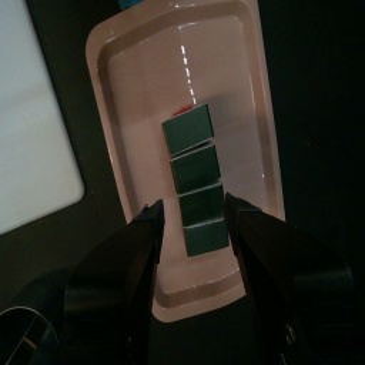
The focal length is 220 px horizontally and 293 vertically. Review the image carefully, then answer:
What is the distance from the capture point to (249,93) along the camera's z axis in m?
0.22

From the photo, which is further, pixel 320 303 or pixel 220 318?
pixel 220 318

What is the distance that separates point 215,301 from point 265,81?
0.17 meters

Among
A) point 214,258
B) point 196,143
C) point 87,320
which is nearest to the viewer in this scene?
point 87,320

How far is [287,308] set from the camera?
75mm

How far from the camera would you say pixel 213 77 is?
20.9cm

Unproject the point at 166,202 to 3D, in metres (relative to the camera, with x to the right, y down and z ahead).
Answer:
(-0.018, 0.015, 0.220)

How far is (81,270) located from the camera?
0.251 ft

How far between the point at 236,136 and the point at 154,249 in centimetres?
13.7

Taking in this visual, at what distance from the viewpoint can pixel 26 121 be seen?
7.56 inches

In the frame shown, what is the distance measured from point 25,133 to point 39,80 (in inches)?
1.45

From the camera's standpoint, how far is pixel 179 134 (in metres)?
0.18

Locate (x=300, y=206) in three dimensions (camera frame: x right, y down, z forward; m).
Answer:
(0.128, 0.019, 0.244)

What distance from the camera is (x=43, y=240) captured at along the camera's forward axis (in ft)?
0.69

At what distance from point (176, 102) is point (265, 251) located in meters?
0.15

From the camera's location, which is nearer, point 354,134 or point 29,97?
point 29,97

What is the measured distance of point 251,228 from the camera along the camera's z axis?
10.0cm
